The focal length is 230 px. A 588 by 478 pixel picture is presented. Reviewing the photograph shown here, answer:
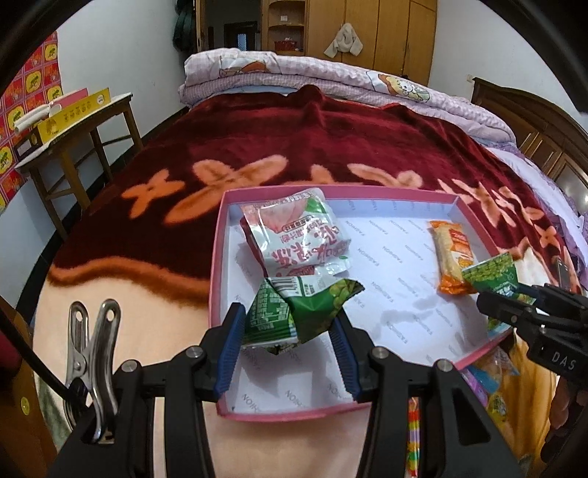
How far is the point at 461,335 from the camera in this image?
0.457ft

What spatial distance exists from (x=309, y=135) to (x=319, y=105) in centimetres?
26.7

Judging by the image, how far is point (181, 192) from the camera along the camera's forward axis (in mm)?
241

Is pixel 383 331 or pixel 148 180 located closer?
pixel 383 331

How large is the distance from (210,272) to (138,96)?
2.101 m

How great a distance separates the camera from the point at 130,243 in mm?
192

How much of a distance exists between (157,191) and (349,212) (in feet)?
0.763

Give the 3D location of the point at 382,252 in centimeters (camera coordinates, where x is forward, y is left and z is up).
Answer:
(19.2, -8.9, -0.1)

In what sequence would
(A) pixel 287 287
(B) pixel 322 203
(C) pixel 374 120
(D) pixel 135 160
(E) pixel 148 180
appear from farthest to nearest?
(C) pixel 374 120 > (D) pixel 135 160 > (E) pixel 148 180 > (B) pixel 322 203 > (A) pixel 287 287

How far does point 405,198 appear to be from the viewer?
0.711 ft

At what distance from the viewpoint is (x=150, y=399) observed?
0.195 ft

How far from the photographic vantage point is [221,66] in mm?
638

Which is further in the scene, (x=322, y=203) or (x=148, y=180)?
(x=148, y=180)

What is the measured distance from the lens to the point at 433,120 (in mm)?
569

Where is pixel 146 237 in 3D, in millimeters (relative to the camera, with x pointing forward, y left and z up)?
(196, 139, 14)

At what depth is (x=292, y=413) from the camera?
11.0 centimetres

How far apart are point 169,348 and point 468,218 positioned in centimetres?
33.1

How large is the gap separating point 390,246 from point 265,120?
1.316 ft

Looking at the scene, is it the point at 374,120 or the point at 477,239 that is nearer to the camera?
the point at 477,239

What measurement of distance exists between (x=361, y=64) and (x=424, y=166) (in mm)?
2518

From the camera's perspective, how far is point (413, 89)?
2.320ft

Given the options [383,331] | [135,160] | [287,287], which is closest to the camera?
[287,287]

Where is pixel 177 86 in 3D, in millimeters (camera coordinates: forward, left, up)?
(1783, 1183, 1825)
